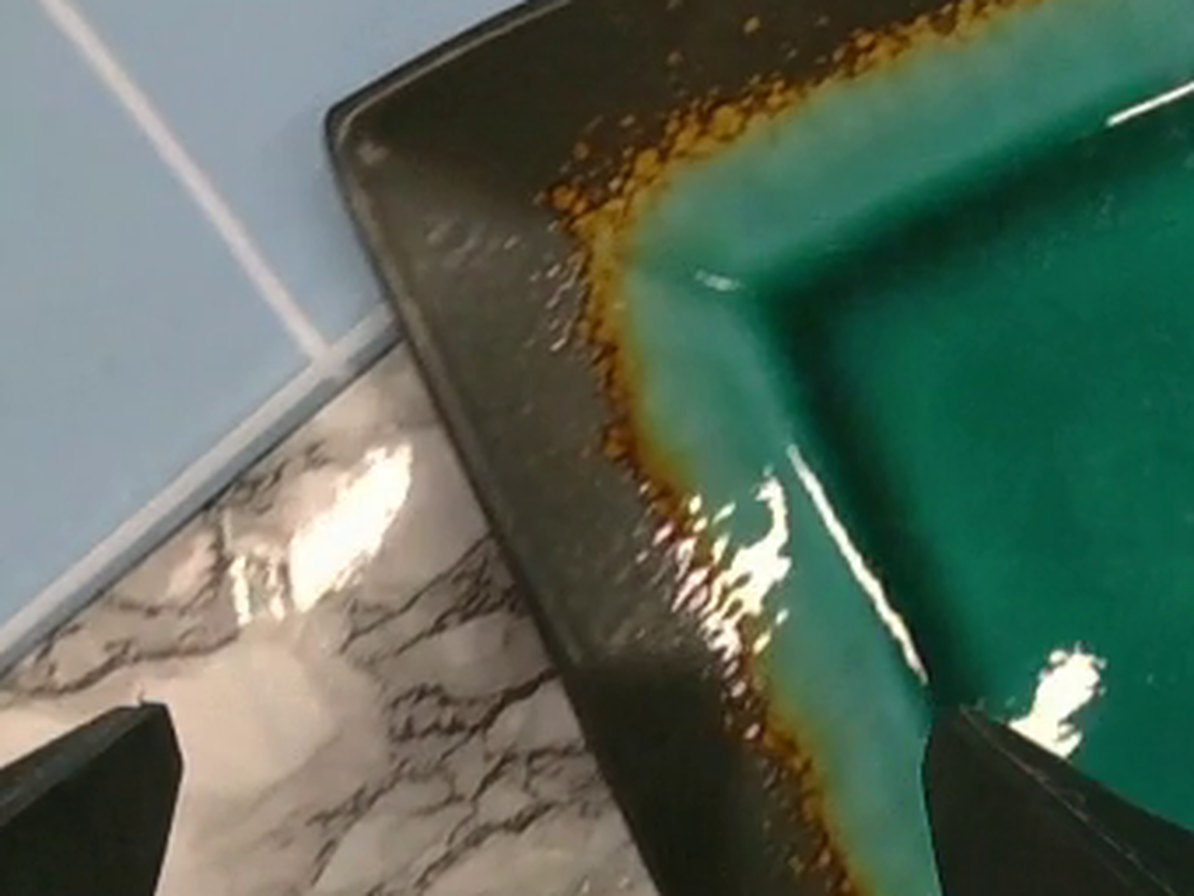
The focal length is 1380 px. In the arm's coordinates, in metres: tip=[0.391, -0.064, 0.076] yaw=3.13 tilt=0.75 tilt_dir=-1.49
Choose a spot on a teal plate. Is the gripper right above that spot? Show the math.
Teal plate: at (1090, 274)
Where the gripper would land: (580, 679)
Gap right in the image ≈ 0.067 m
Gap up in the image ≈ 0.054 m
Image right, in the arm's axes = (cos(yaw), sin(yaw)) = (cos(3.13), sin(3.13)) = (-1.000, 0.012)
Image up, in the arm's axes = (-sin(yaw), cos(yaw)) = (-0.012, -1.000)
Move = gap right * image right + gap up * image up = 0.067 * (-1.000, 0.012) + 0.054 * (-0.012, -1.000) = (-0.068, -0.053) m
Goal = tip + move = (0.391, -0.064) + (-0.068, -0.053) = (0.323, -0.117) m
Length of the move = sqrt((-0.068)^2 + (-0.053)^2) = 0.086 m
Lined up (within 0.02 m)? 0.086 >= 0.02, so no
